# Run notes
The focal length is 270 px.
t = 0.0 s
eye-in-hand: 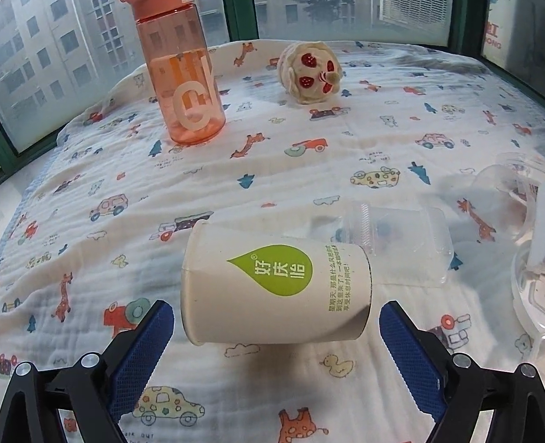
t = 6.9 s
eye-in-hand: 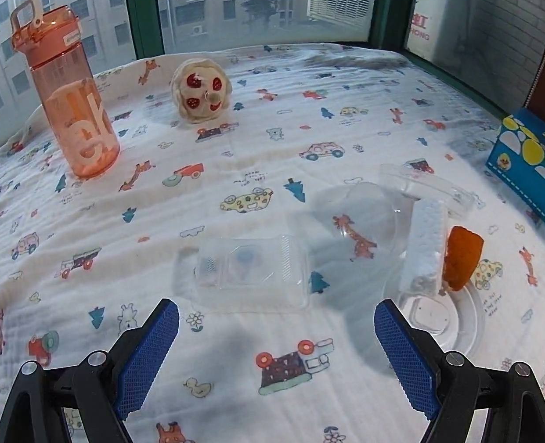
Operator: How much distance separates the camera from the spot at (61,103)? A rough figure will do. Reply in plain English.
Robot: 205 mm from the camera.
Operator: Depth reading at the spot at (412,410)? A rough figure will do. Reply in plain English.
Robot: The depth is 133 mm.
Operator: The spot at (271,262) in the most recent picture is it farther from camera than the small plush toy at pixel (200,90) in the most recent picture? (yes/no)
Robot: No.
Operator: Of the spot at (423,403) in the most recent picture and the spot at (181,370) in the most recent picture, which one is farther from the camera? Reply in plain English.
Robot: The spot at (181,370) in the most recent picture lies farther out.
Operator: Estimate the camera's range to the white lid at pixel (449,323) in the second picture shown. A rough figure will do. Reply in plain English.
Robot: I'd estimate 168 mm.
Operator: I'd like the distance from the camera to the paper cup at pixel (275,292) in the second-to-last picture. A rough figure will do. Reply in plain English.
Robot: Approximately 109 mm.
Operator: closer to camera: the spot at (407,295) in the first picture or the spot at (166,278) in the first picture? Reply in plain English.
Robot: Going with the spot at (407,295) in the first picture.
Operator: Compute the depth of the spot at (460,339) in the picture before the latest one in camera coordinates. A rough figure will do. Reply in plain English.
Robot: It's 131 mm away.
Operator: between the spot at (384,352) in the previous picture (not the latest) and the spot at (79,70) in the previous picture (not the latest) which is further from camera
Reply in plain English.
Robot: The spot at (79,70) in the previous picture (not the latest) lies farther out.
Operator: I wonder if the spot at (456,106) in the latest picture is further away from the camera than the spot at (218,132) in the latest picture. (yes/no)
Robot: Yes.
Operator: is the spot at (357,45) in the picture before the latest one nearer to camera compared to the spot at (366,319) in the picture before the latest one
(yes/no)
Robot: No.
